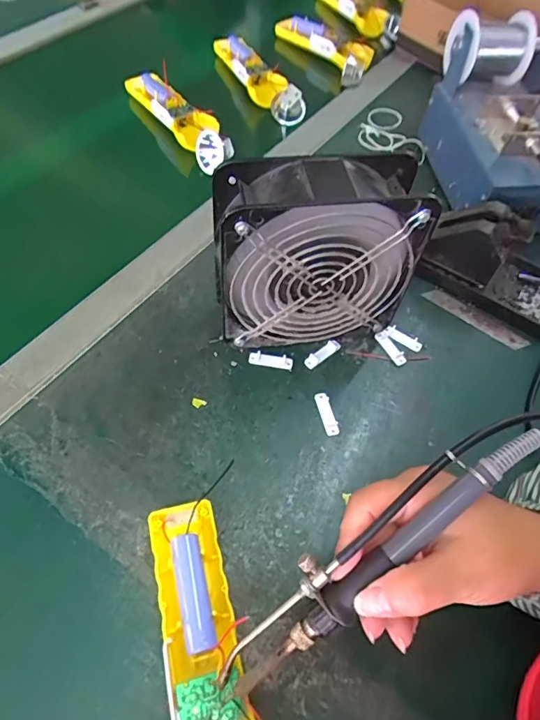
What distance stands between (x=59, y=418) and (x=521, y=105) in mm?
553

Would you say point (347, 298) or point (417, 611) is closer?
point (417, 611)

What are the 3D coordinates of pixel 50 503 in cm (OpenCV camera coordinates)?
(-15.3, 10.0, 33.0)

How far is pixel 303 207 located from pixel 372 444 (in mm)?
189

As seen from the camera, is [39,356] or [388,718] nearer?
[388,718]

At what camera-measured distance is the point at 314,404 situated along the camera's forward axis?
0.389 meters

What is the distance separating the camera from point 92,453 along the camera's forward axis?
1.151ft

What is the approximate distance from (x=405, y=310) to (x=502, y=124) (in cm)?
23.7

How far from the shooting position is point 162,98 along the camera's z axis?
22.54 inches

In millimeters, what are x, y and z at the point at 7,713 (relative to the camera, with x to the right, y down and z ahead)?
(-149, 200, 268)

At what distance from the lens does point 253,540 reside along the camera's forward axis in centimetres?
32.8

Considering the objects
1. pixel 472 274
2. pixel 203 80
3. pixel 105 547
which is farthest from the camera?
pixel 203 80

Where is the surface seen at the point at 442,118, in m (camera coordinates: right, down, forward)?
(0.203, -0.284, 0.556)

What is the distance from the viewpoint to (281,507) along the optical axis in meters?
0.341

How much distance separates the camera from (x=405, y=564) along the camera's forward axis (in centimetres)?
22.7

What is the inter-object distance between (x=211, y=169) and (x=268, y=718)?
0.518 m

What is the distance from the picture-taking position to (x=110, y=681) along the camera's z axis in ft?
0.918

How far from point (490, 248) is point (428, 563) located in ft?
1.003

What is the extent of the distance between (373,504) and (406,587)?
0.131 ft

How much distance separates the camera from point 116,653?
0.287 meters

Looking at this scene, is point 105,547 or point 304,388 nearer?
point 105,547

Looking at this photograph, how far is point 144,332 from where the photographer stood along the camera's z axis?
411mm

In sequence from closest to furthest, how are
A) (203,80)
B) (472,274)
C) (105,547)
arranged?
(105,547) → (472,274) → (203,80)
